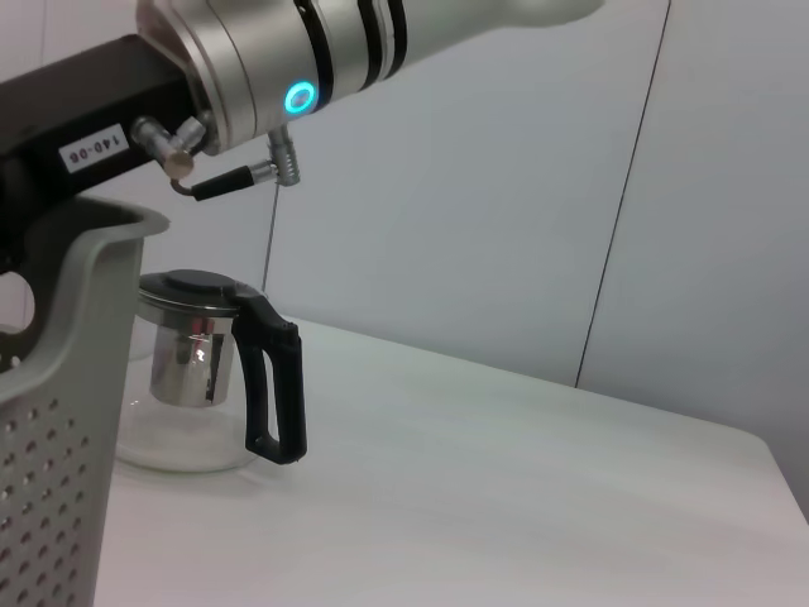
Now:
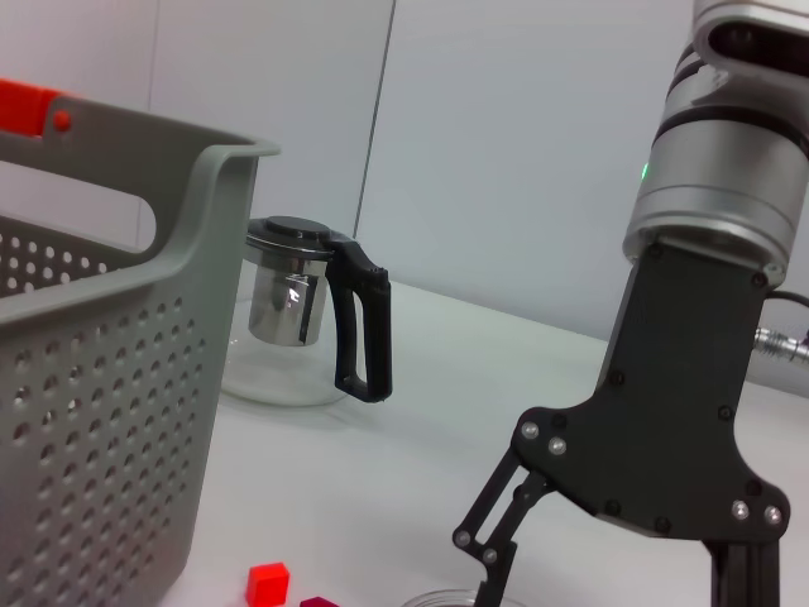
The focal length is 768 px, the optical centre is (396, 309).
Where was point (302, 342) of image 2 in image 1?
[209, 401]
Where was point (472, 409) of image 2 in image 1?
[390, 459]
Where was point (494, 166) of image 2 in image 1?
[404, 202]
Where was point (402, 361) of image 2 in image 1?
[318, 409]
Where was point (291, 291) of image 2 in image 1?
[195, 350]
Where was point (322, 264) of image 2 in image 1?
[228, 321]
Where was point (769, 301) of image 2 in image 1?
hidden
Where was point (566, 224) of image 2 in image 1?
[478, 259]
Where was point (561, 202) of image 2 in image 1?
[472, 238]
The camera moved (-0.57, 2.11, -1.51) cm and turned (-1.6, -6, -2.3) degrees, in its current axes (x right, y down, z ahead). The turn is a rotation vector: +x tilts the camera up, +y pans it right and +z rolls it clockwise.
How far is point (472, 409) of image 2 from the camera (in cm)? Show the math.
Match in image 1: (390, 459)
Lens distortion: small
Corrected for the turn = (390, 459) rotated by (1.6, 6, 2.3) degrees = (465, 439)
Parallax in y = 439 - 409 = 30 px
Pixels from centre = 439 - 309 = 130 px
Depth = (focal length · move down - pixels from centre · move ahead) / parallax = (768 · 2.11 - 130 · (-1.51)) / 30 = (1620.48 - (-196.3)) / 30 = 1816.78 / 30 = 60.6 cm
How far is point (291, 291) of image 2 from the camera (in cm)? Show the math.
Match in image 1: (195, 350)
Lens distortion: small
Corrected for the turn = (195, 350) rotated by (1.6, 6, 2.3) degrees = (278, 322)
Parallax in y = 322 - 291 = 31 px
Pixels from centre = 322 - 309 = 13 px
Depth = (focal length · move down - pixels from centre · move ahead) / parallax = (768 · 2.11 - 13 · (-1.51)) / 31 = (1620.48 - (-19.63)) / 31 = 1640.11 / 31 = 52.9 cm
